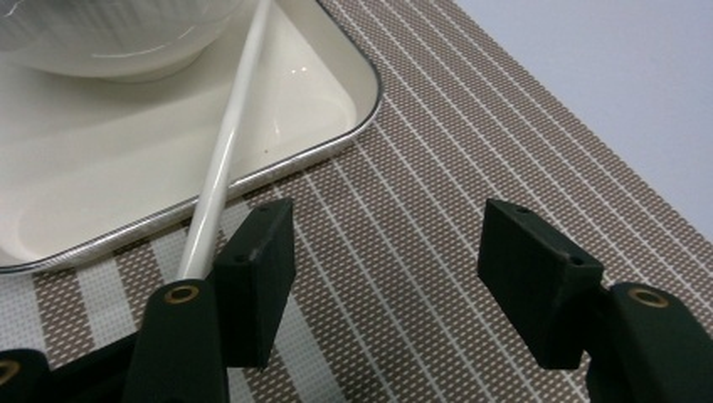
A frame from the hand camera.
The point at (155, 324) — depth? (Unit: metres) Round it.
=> 0.06 m
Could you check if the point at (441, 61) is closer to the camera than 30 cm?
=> yes
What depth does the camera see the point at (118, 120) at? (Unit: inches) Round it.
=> 6 in
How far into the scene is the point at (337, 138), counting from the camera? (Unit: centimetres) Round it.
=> 13 cm
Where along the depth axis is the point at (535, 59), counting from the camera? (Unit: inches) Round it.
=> 8 in
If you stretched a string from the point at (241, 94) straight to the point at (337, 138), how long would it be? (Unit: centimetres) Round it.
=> 5 cm
